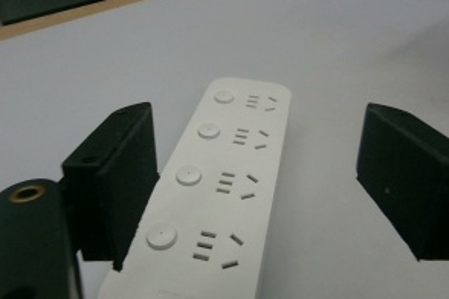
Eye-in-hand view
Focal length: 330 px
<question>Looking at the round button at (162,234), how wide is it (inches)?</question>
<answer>0.6 in</answer>
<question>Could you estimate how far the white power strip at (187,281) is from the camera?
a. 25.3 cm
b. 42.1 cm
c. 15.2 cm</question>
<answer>c.</answer>
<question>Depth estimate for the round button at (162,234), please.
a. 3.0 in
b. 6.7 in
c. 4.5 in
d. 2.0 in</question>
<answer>b.</answer>
